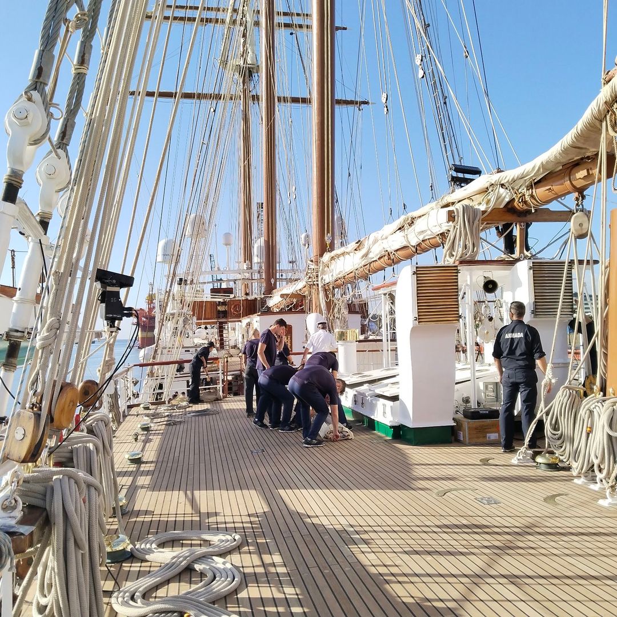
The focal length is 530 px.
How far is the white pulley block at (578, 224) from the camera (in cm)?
456.6
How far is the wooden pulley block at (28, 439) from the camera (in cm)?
203.5
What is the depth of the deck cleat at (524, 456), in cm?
478.1
